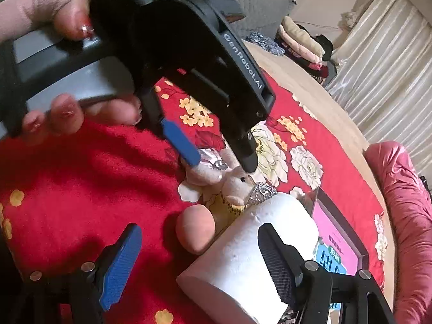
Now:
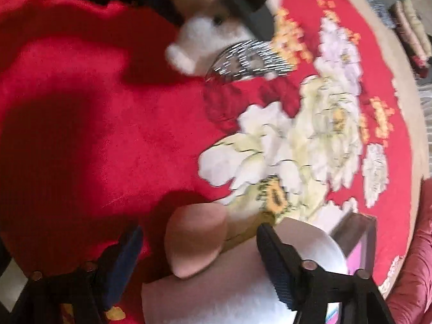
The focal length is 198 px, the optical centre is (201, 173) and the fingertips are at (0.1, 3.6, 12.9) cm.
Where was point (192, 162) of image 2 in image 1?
[175, 194]
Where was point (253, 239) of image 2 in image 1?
[236, 221]
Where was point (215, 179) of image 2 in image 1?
[192, 199]
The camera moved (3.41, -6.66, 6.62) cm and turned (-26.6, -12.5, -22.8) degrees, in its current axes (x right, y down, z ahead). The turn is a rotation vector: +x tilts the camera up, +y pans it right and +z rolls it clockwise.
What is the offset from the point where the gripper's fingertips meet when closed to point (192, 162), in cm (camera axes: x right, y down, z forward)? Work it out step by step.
Same point in image 1: (175, 194)
Lens distortion: small
Corrected for the turn = (175, 194) rotated by (26.6, 12.5, 22.8) degrees = (231, 97)
Disparity in y = 97 - 162 = -65 px
Pixels from centre = 97 - 173 = -76 px
Depth = (focal length · move down - pixels from centre · move ahead) / disparity = (198 · (-6.66) - (-76) · 6.62) / (-65) = (-1318.68 - (-503.12)) / (-65) = -815.56 / (-65) = 12.5 cm
Right of the camera = (x - centre x) · depth / focal length = (192 - 201) · 12.5 / 198 = -0.6 cm
Down from the camera = (y - centre y) · depth / focal length = (162 - 173) · 12.5 / 198 = -0.7 cm
From the fingertips = (right, down, depth) - fingertips = (-0.6, -0.7, 12.5) - (0.1, 3.6, 12.9) = (-0.7, -4.3, -0.4) cm
If I closed now, would that point be between the fingertips? no
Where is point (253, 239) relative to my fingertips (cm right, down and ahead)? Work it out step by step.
Same point in image 1: (236, 221)
Lens distortion: small
Corrected for the turn = (236, 221) rotated by (26.6, 12.5, 22.8) degrees = (277, 149)
Disparity in y = 149 - 239 = -90 px
Pixels from centre = 149 - 173 = -24 px
Depth = (focal length · move down - pixels from centre · move ahead) / disparity = (198 · (-6.66) - (-24) · 6.62) / (-90) = (-1318.68 - (-158.88)) / (-90) = -1159.8 / (-90) = 12.9 cm
Right of the camera ≈ 3.6 cm
Down from the camera ≈ 4.6 cm
From the fingertips = (right, down, depth) - fingertips = (3.6, 4.6, 12.9) - (0.1, 3.6, 12.9) = (3.5, 1.0, 0.0) cm
If I closed now, would that point be between the fingertips? maybe
